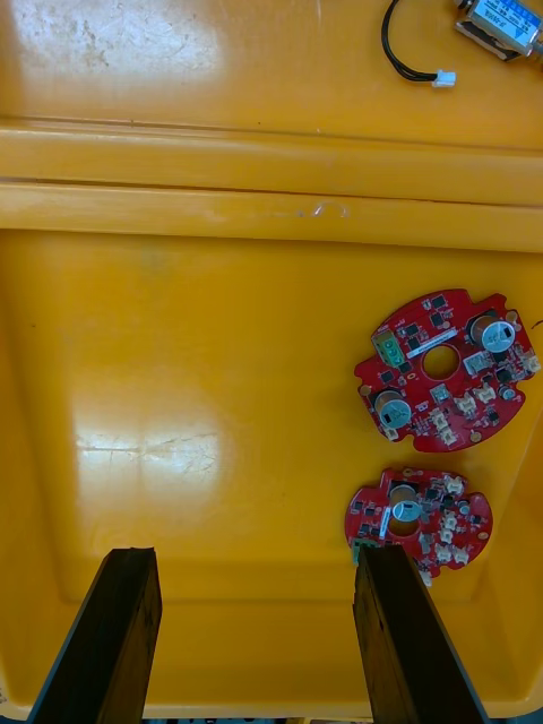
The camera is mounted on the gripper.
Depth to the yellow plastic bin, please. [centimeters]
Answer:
14.8
